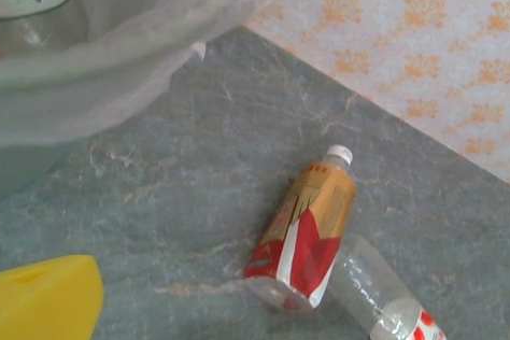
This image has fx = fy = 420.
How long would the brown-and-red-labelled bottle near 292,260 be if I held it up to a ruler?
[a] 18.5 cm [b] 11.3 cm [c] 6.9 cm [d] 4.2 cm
a
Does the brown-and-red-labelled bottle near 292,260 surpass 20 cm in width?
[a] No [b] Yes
a
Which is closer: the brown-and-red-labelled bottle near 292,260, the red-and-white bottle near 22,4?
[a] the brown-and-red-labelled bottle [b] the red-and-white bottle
b
